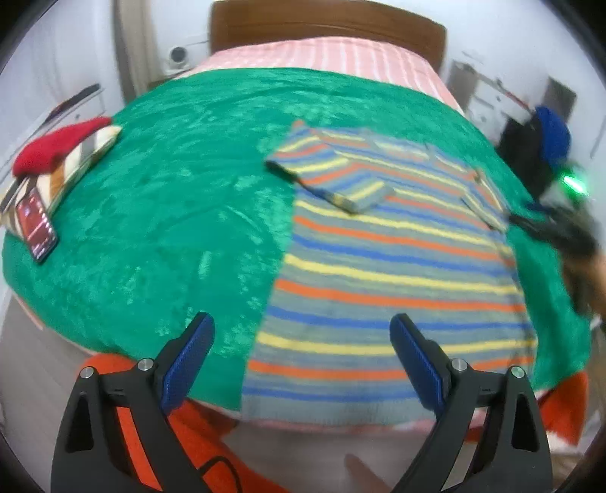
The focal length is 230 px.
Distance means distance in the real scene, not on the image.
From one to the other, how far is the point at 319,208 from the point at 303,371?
196mm

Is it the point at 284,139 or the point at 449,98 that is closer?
the point at 284,139

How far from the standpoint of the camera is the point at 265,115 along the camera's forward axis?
0.476 metres

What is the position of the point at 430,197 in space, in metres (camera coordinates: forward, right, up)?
(0.336, 0.212, 0.088)

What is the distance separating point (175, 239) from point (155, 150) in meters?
0.274

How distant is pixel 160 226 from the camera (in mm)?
266

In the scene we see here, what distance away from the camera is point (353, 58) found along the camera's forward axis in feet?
3.407

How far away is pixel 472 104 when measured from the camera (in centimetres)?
107.2

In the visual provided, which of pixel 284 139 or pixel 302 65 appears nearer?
pixel 284 139

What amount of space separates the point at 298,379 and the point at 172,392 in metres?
0.141

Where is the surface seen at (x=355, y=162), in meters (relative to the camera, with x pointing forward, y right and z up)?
(0.368, 0.091, 0.150)

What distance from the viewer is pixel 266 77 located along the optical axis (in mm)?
738

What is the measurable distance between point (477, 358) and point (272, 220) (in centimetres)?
29.8

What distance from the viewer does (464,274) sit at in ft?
0.832

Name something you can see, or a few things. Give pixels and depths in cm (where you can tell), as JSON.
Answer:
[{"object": "green blanket", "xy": [181, 204], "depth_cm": 29.1}, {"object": "small striped sweater", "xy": [394, 273], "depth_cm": 24.9}, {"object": "orange garment", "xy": [184, 428]}, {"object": "wooden headboard", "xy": [325, 30]}, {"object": "phone", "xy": [36, 224]}]

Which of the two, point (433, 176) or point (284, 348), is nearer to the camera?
point (284, 348)

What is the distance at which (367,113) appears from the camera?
539 mm

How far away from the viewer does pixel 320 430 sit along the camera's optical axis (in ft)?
0.522
